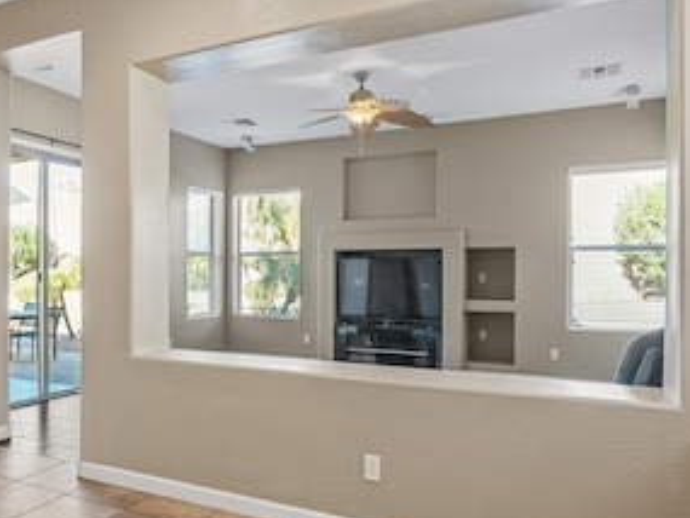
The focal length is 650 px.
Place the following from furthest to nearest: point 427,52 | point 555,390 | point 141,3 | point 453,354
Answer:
1. point 453,354
2. point 427,52
3. point 141,3
4. point 555,390

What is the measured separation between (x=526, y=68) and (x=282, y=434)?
3.91m

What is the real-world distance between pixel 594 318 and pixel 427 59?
341 centimetres

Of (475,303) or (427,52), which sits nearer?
(427,52)

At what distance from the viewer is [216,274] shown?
8529mm

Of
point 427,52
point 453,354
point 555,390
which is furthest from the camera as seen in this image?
point 453,354

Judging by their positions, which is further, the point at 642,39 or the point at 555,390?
the point at 642,39

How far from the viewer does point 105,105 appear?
3.51 meters

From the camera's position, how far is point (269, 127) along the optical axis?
7383mm

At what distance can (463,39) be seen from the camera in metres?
4.94

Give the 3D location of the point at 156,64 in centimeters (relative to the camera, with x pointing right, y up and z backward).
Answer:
(-104, 106, -343)

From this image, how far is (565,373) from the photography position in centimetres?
726

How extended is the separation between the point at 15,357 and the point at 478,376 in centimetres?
471

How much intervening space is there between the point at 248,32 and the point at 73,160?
11.1 ft

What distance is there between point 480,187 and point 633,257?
1.60 metres

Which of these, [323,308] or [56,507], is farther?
[323,308]

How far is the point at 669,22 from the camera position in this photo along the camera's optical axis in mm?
2939

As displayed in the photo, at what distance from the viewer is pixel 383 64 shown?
5.40 metres

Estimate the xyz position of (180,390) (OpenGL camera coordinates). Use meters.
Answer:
(-0.89, -0.71, -3.34)

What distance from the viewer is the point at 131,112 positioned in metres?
3.45

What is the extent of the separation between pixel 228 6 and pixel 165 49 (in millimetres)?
407

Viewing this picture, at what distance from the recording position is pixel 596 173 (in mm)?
7166

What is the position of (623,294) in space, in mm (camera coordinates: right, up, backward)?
(2675, -365, -7158)
